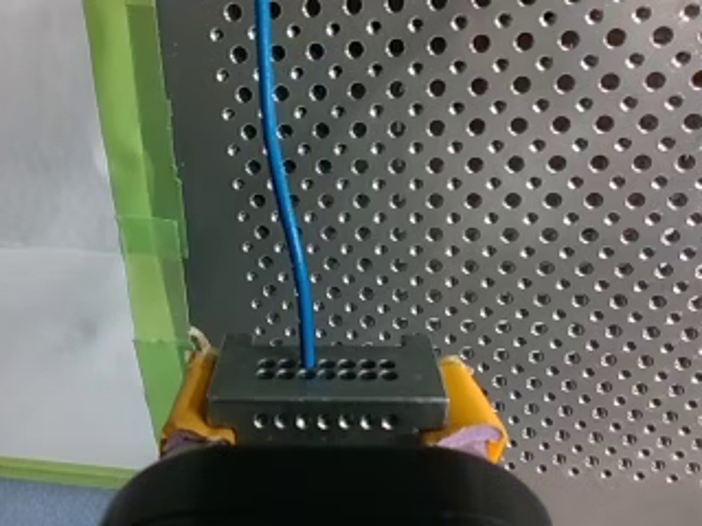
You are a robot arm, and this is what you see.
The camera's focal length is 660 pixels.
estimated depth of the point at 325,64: 0.335 meters
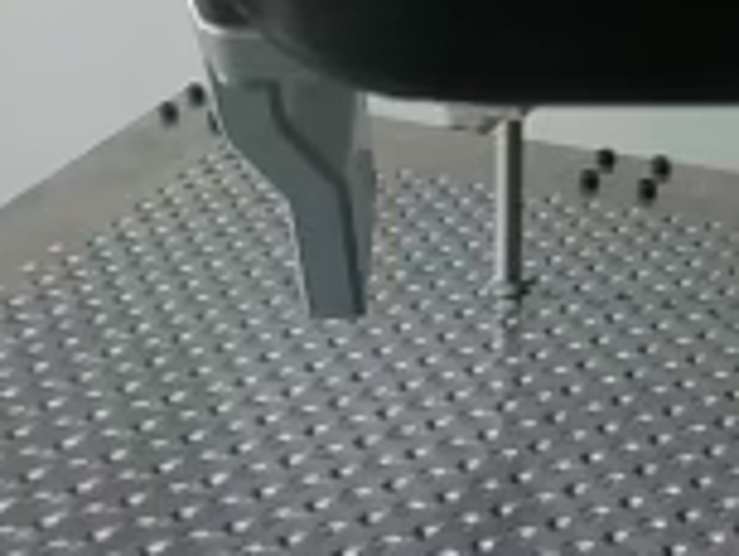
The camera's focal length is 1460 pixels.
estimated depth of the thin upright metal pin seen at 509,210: 0.612 meters
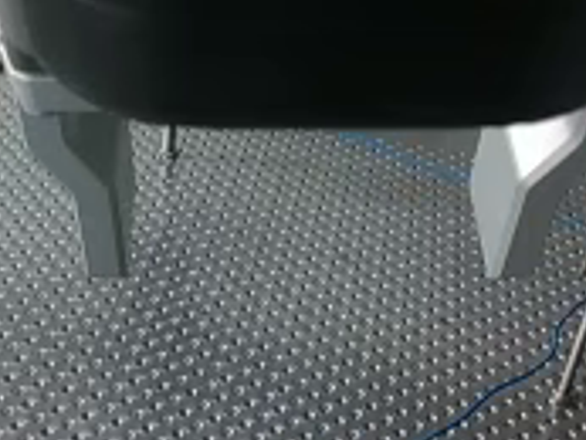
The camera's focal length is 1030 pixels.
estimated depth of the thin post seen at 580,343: 0.702 meters
